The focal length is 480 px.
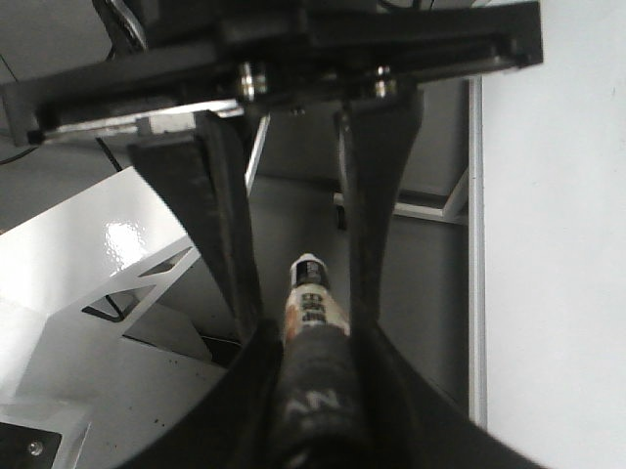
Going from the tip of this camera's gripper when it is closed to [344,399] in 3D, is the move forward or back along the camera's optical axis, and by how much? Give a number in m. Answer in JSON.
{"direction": "back", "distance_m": 0.039}

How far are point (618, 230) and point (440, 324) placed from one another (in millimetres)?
838

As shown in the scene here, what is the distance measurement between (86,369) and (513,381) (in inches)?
16.18

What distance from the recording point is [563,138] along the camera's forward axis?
0.460 m

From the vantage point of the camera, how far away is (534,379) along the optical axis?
39.0cm

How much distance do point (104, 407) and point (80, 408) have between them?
0.169 ft

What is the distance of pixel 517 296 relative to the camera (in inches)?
17.07

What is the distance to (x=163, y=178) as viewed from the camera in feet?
0.461

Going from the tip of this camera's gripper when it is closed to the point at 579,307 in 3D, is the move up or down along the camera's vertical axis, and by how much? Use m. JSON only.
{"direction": "down", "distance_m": 0.034}

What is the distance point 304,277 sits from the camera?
148 millimetres

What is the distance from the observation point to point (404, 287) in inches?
48.11

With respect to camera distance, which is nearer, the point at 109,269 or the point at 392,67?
the point at 392,67

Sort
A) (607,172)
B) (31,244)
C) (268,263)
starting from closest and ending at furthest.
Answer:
(607,172)
(31,244)
(268,263)

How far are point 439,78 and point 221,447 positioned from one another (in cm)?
11.9

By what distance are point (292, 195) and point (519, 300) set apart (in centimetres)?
94.5

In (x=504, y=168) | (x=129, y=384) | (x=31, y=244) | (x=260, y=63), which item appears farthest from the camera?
(x=129, y=384)

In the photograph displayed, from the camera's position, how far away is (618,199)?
39.0 centimetres

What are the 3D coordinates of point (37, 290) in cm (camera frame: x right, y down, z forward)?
(-25.0, 6.2, 44.6)

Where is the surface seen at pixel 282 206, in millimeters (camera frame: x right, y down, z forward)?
(-76, -46, 1317)

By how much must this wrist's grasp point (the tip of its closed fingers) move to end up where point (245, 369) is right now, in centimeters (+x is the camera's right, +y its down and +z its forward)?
(-1.4, -0.6, -3.1)

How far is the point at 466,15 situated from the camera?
0.129 metres

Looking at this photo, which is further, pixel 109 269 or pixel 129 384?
pixel 129 384

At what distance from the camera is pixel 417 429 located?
67 mm

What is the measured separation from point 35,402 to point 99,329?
90 mm

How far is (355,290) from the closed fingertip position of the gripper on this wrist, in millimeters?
43

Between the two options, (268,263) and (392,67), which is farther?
(268,263)

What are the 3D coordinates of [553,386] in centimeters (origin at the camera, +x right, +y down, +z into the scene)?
(18.8, 12.6, 37.6)
